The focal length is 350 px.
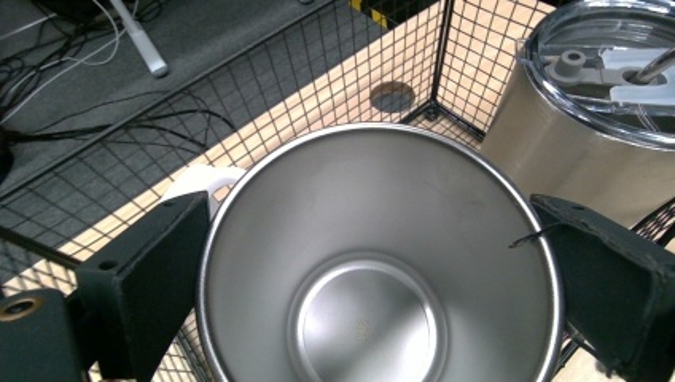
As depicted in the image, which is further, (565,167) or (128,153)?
(128,153)

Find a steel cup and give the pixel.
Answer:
(374, 263)

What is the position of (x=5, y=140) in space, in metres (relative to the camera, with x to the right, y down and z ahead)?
(-1.283, -0.195, 1.327)

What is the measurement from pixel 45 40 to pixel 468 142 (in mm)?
2225

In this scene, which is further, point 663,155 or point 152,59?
point 152,59

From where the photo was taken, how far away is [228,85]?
1.398 meters

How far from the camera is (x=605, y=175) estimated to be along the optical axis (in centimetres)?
13.3

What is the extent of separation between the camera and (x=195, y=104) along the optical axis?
1.367 meters

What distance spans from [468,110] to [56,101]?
1.773 m

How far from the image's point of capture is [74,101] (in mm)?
1458

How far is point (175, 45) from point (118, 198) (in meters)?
0.815

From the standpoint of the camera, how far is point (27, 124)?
1.413m

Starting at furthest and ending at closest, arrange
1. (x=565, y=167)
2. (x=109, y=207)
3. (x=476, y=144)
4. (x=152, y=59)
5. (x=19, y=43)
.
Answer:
(x=19, y=43) → (x=152, y=59) → (x=109, y=207) → (x=476, y=144) → (x=565, y=167)

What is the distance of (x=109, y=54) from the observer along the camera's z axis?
1593 millimetres

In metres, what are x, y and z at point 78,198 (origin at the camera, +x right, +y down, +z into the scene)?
(-0.890, 0.024, 1.178)

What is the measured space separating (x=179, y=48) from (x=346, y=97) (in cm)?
151.7

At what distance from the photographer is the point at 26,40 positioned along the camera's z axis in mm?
1710

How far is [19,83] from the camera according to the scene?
5.122 ft
